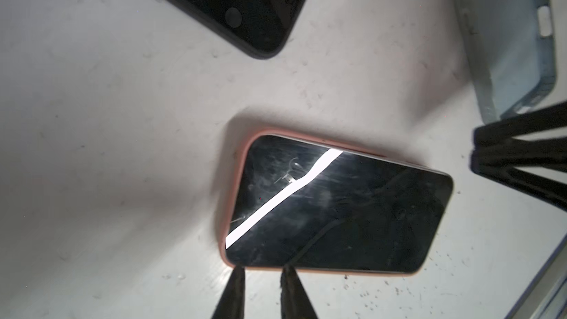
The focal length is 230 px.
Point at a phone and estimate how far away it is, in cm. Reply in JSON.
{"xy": [334, 208], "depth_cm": 14.0}
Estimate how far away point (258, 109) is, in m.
0.127
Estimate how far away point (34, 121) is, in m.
0.097
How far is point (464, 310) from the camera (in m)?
0.206
